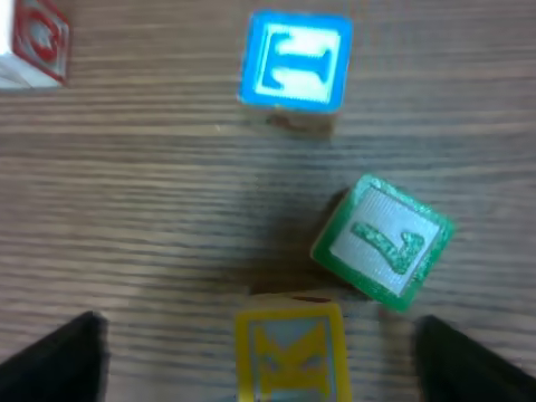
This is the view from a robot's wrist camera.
Input: After turning the picture upside down, would the yellow-lettered cube at (288, 352) end up nearer the bottom edge than the green cube at (383, 241)?
Output: no
Input: After rotating the image 180 degrees, would the green cube at (383, 241) be shown higher than the yellow-lettered cube at (288, 352)?
Output: no
Input: Packing a shelf left to right in the order shown in the photo, does the yellow-lettered cube at (288, 352) go in before or after the green cube at (383, 241)?
Output: before
Input: Which side of the green cube at (383, 241), left or right from the camera's view, is farther from the blue cube at (295, 61) for a hand to reach in?
Output: right
